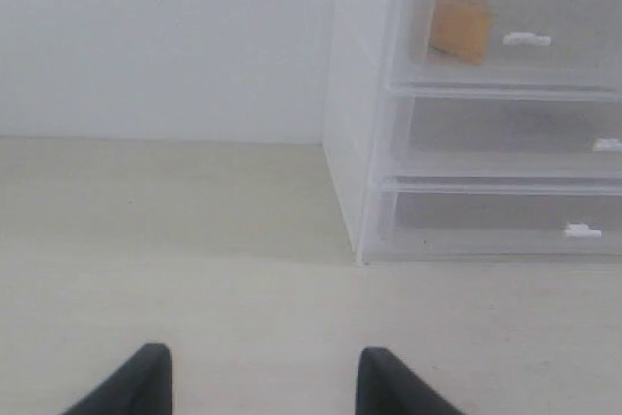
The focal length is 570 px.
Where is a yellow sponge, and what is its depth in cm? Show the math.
Pixel: (459, 28)
Edges: (432, 26), (489, 36)
Size in pixels = √((489 − 432)² + (36 − 26)²) = 58 px
Real size ≈ 4.1 cm
Depth = focal length × real size / size in pixels = 570 × 4.1 / 58 = 40.3 cm
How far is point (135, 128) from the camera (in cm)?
66.9
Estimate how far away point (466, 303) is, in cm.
44.7
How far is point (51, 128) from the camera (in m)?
0.668
